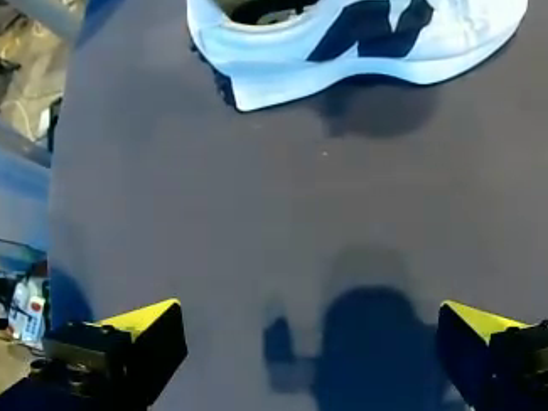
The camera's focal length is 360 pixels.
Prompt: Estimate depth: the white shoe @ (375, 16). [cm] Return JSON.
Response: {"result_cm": 20.9}

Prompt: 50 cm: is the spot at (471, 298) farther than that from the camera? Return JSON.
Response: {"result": false}

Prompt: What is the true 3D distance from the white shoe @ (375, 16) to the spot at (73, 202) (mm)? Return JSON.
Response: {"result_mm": 333}

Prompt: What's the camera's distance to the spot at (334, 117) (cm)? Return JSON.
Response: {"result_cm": 27.9}

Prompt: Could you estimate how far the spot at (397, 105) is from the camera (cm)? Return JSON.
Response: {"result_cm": 26.7}

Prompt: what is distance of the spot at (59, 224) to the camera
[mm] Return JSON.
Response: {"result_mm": 334}

